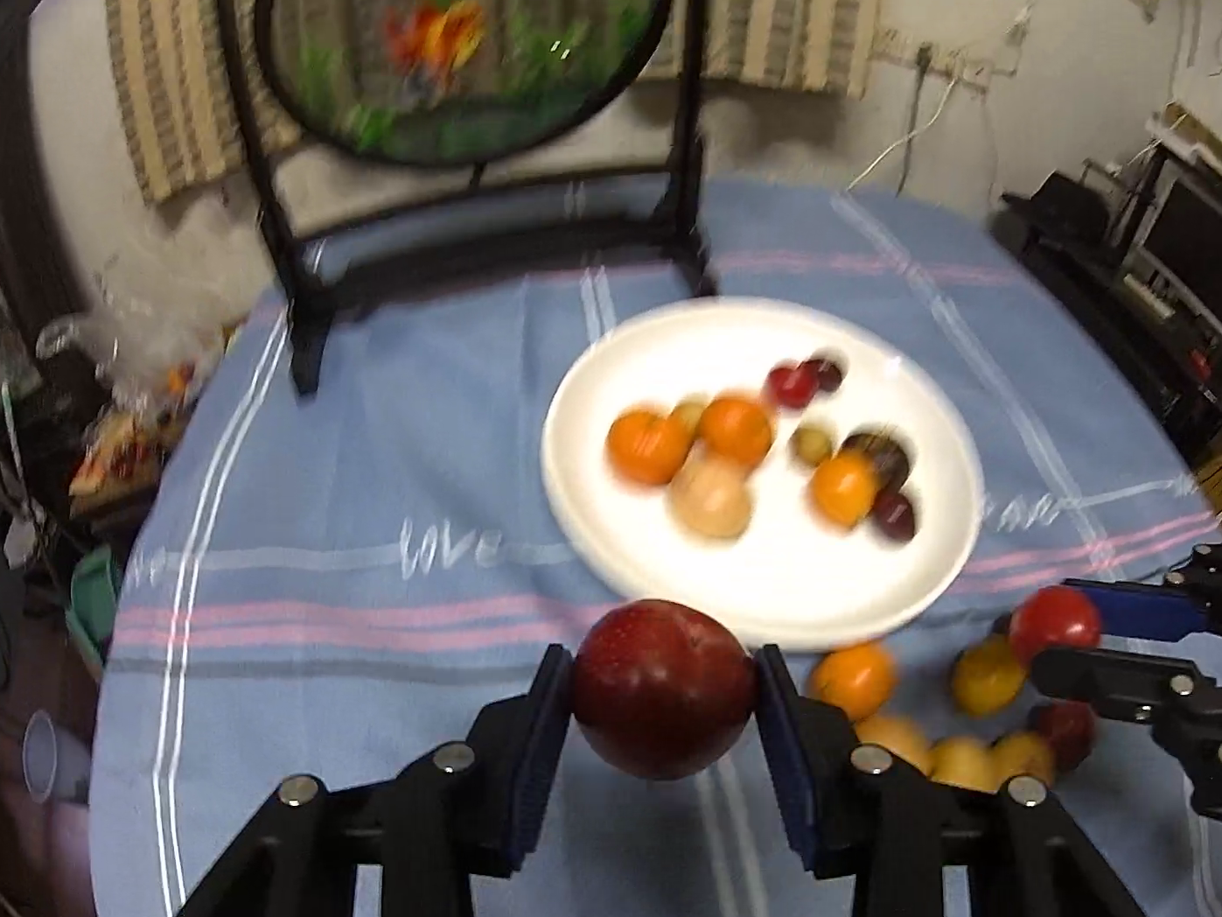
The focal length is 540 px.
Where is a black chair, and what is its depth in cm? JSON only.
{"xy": [485, 235], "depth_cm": 38.3}
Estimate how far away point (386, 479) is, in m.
0.30
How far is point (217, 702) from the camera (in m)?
0.21
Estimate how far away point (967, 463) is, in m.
0.29
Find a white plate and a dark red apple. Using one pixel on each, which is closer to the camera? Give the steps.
White plate: at (939, 453), depth ≈ 30.8 cm
Dark red apple: at (662, 699), depth ≈ 10.2 cm
Depths: 10.2 < 30.8
Closer to the camera: dark red apple
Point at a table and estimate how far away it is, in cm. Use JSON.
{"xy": [354, 401], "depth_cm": 34.4}
